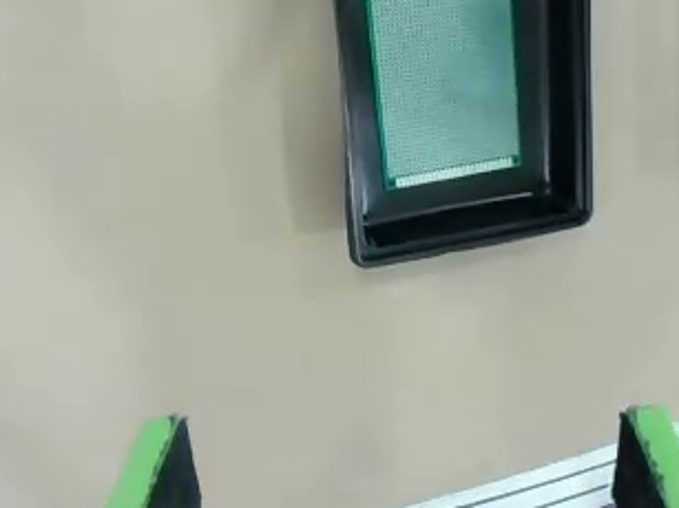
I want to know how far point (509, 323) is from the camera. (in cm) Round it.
Close to 48 centimetres.
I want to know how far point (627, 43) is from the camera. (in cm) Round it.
Close to 43 centimetres.
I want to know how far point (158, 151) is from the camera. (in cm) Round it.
Close to 39 centimetres.
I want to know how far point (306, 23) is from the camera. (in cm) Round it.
Close to 38 centimetres.
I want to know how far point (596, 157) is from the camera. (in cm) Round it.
Close to 45 centimetres.
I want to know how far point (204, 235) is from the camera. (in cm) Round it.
Close to 41 centimetres.
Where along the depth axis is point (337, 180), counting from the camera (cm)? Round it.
Close to 42 centimetres.
